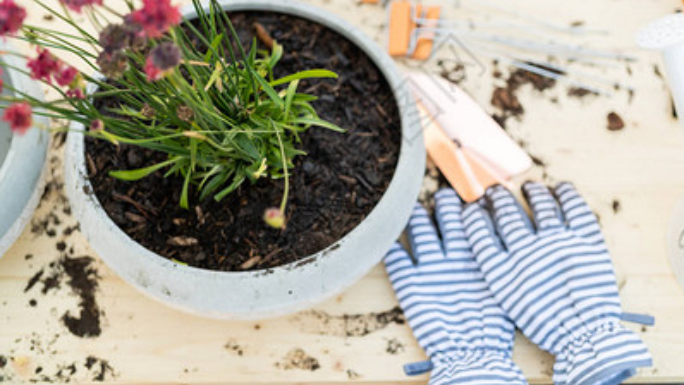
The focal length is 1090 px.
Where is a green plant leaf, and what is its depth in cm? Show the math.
Pixel: (305, 76)
Opposite edges: (268, 83), (337, 74)
Size in the image = √((337 - 268)² + (83 - 74)²) = 70 px
Physical size ≈ 6.1 cm
Distance = focal length · physical size / size in the image = 1090 · 6.1 / 70 = 95.0 cm
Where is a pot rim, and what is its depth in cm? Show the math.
Pixel: (361, 43)
Opposite edges: (131, 243), (389, 57)
Size in the image = √((389 - 131)² + (243 - 57)²) = 318 px
Physical size ≈ 29.9 cm
Distance = focal length · physical size / size in the image = 1090 · 29.9 / 318 = 102.5 cm
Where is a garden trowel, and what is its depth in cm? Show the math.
Pixel: (464, 138)
Opposite edges: (411, 71), (502, 183)
Size in the image = √((502 - 411)² + (183 - 71)²) = 144 px
Physical size ≈ 15.1 cm
Distance = focal length · physical size / size in the image = 1090 · 15.1 / 144 = 114.3 cm
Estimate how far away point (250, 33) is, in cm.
104.9
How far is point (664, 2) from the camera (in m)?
1.233
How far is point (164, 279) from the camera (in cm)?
92.5
